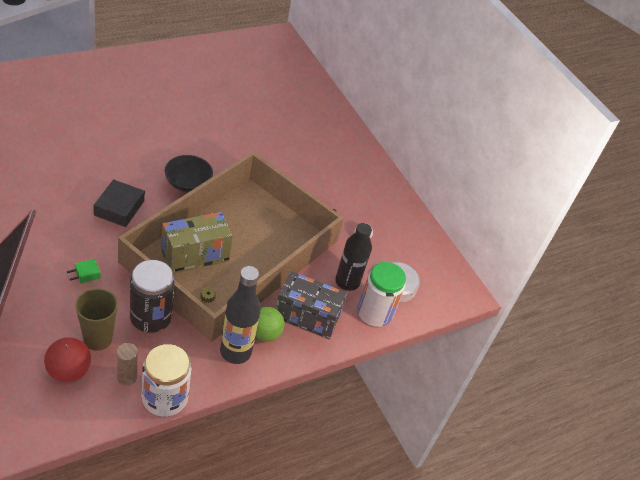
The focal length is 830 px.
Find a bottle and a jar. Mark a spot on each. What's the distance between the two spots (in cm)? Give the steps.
Bottle: pixel (354, 258), depth ≈ 162.2 cm
Jar: pixel (381, 294), depth ≈ 156.8 cm
Difference across the image ≈ 8.3 cm
Depth difference = 162.2 - 156.8 = 5.4 cm
Distance = √(difference across the image² + depth difference²) = √(8.3² + 5.4²) = 9.9 cm
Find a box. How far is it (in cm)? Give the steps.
Position in the image: (310, 304)
Opposite edges: (279, 293), (339, 316)
Size in pixels = √((339 - 279)² + (316 - 293)²) = 64 px
Real size ≈ 12.1 cm
Depth = focal length × real size / size in pixels = 830 × 12.1 / 64 = 156.9 cm
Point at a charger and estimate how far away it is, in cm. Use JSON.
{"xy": [86, 271], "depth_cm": 158.5}
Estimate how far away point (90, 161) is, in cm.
181.1
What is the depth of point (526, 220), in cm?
159.9
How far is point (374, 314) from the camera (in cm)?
161.3
